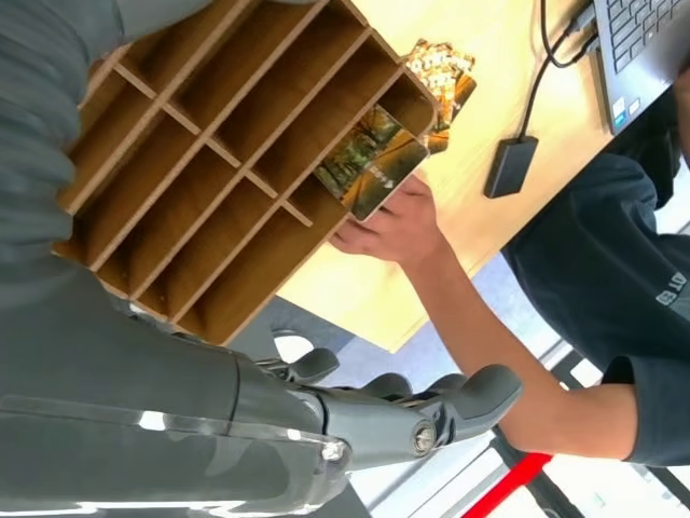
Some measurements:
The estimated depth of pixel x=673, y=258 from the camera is 25.7 inches.
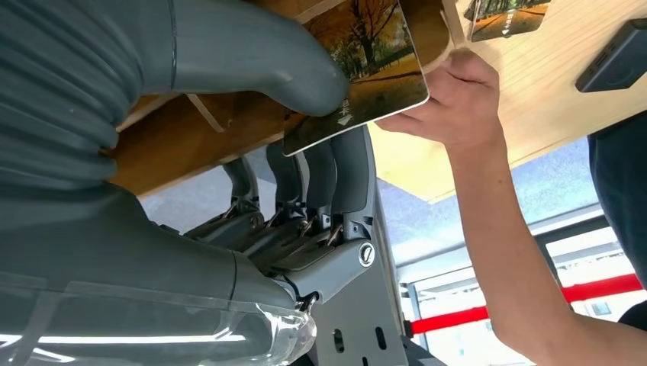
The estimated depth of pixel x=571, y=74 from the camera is 12.7 inches.
